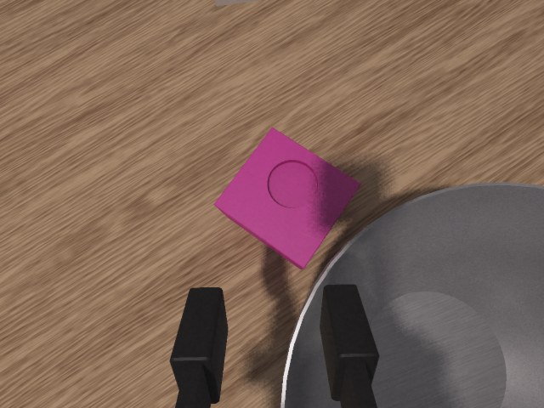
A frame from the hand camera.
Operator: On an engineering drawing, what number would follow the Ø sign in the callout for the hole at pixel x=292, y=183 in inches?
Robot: 1.1
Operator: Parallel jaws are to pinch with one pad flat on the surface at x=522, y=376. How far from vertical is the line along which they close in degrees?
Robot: 34
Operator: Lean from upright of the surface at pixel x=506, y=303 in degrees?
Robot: 56
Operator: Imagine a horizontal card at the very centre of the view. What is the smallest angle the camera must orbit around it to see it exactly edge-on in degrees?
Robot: 77
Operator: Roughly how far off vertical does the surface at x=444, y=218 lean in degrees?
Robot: 25
